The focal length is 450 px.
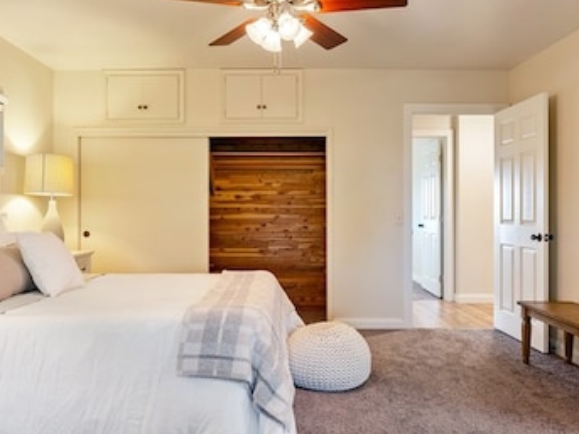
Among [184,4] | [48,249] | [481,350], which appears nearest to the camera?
[48,249]

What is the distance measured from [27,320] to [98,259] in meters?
2.63

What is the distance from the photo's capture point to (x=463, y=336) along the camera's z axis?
4035 mm

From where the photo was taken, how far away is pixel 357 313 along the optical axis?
14.1 ft

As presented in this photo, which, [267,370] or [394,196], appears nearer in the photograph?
[267,370]

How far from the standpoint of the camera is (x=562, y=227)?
12.0ft

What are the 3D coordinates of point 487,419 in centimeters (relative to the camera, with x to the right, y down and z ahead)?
(104, 107, 242)

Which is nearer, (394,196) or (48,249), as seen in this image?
(48,249)

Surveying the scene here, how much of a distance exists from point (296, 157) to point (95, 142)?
207 centimetres

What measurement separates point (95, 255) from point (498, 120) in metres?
4.01

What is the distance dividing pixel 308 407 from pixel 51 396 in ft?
4.48

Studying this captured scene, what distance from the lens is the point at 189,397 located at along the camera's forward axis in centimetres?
168

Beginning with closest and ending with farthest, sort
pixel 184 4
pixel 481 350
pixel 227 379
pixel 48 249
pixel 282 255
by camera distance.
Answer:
pixel 227 379 → pixel 48 249 → pixel 184 4 → pixel 481 350 → pixel 282 255

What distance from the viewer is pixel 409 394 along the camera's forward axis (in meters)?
2.74

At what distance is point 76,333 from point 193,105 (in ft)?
9.51

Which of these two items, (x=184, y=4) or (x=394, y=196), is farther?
(x=394, y=196)

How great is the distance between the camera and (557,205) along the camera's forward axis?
3714 mm

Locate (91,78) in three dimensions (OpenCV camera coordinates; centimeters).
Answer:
(-190, -132, 417)

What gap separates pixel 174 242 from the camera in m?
4.28

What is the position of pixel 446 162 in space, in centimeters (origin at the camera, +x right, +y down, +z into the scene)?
(201, -70, 590)

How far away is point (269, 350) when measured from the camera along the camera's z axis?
1.72 meters

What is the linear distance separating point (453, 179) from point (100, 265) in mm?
4298

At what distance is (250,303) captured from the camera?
201 centimetres
